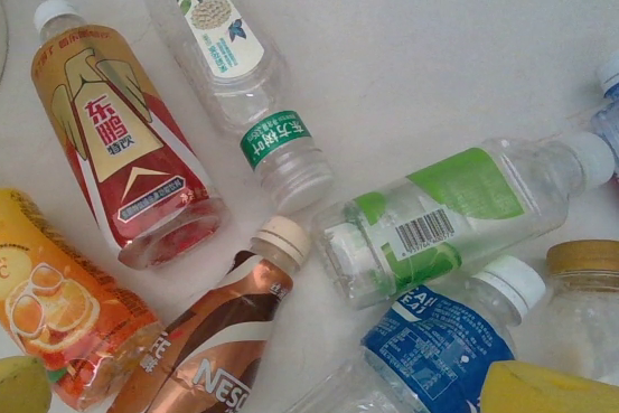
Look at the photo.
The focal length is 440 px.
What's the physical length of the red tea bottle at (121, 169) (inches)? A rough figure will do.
roughly 7 in
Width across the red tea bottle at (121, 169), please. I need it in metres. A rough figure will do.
roughly 0.06 m
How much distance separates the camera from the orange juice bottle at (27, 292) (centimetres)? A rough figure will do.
roughly 22 cm
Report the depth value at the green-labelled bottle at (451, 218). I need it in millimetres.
roughly 214 mm
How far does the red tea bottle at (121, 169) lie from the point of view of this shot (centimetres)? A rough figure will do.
roughly 23 cm
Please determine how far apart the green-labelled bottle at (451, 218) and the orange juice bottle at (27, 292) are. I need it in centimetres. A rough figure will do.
roughly 22 cm
